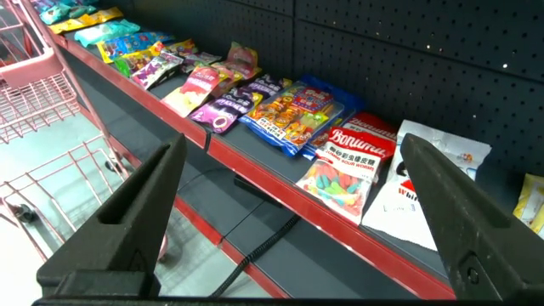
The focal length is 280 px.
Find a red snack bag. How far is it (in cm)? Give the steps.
Location: (337, 179)
Opposite edges: (319, 148), (372, 181)
Size in the image = √((372 - 319)² + (181 - 148)²) = 62 px
True size ≈ 11.1 cm
Distance = focal length · true size / size in the image = 280 · 11.1 / 62 = 50.1 cm
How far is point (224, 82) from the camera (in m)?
0.710
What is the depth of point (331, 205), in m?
0.455
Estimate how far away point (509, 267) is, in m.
0.067
